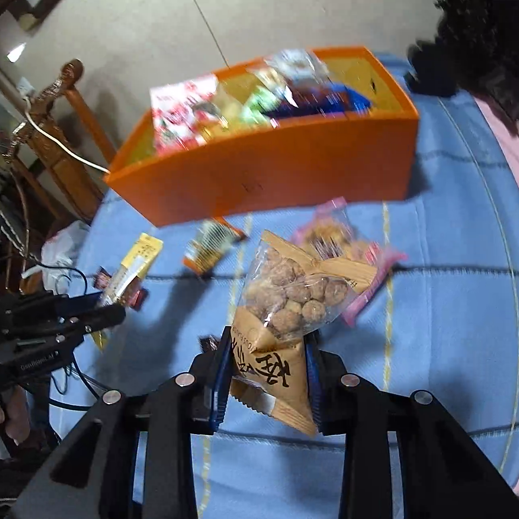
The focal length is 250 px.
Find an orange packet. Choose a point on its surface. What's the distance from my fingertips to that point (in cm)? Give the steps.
Where the fingertips would meet: at (270, 338), depth ≈ 12.9 cm
Orange packet: at (209, 248), depth ≈ 27.0 cm
Forward = object depth − fingertip depth = 27.0 − 12.9 = 14.1 cm
Right of the fingertips ≈ -6.6 cm
Down from the fingertips ≈ -6.1 cm
Distance = √(forward² + right² + down²) = √(14.1² + (-6.6)² + (-6.1)²) = 16.7 cm
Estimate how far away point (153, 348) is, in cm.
25.7
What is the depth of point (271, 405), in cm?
9.7
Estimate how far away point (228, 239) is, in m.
0.272
